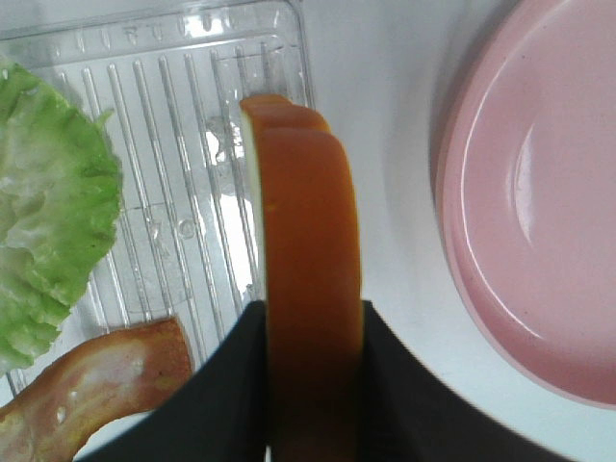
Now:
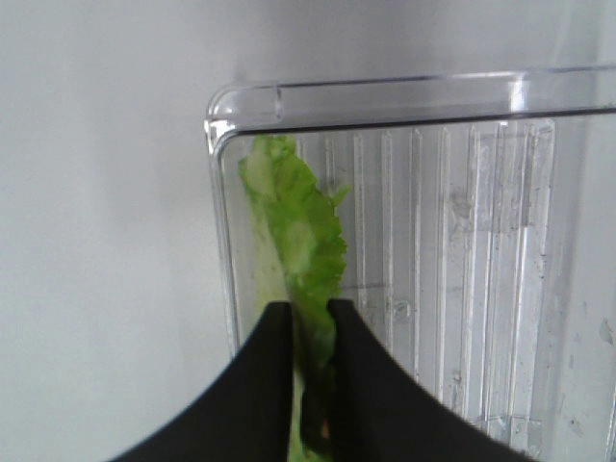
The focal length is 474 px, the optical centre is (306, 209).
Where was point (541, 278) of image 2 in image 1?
hidden
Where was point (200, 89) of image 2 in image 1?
out of view
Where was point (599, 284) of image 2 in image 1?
[364, 188]
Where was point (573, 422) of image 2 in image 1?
hidden
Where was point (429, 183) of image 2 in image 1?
[185, 105]
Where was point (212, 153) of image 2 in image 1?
out of view
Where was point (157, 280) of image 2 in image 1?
out of view
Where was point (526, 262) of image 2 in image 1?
hidden
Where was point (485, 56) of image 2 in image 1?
out of view
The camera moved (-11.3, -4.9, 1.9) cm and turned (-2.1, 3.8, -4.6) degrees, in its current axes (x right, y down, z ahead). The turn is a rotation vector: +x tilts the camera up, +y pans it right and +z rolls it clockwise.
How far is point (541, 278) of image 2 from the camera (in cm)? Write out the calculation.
Same point in image 1: hidden, so can't triangulate
Depth by eye ≈ 20.3 cm
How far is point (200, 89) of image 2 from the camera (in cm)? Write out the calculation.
Same point in image 1: out of view, so can't triangulate
Depth by eye ≈ 17.4 cm
